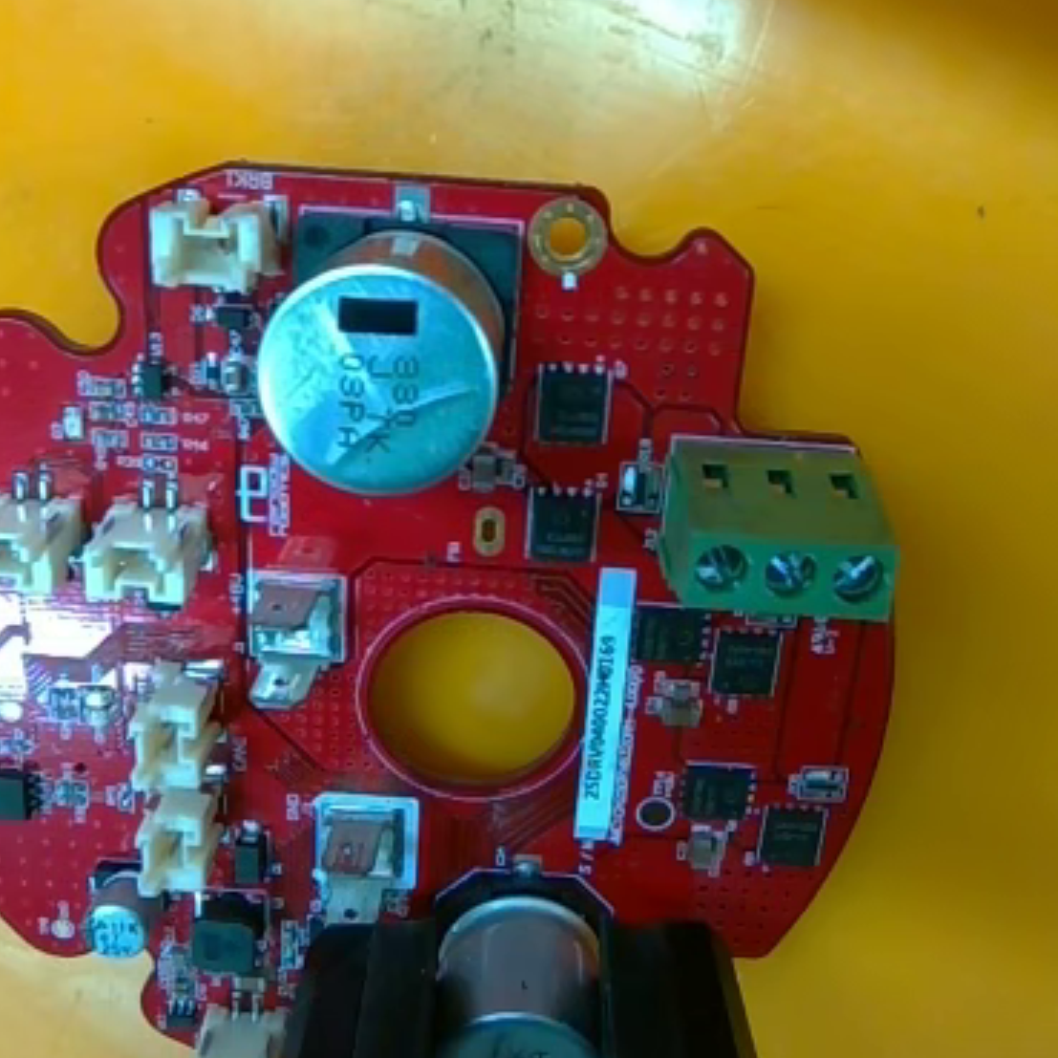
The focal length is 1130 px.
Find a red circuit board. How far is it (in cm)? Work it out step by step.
Position in the image: (723, 741)
Endpoints: (258, 166), (461, 880)
Apparent span = √((461 − 258)² + (880 − 166)²) = 742 px
True span ≈ 6.9 cm
Distance = focal length × true span / apparent span = 1130 × 6.9 / 742 = 10.5 cm
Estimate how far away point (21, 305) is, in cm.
10.7
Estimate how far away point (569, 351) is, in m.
0.098
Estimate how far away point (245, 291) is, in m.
0.098
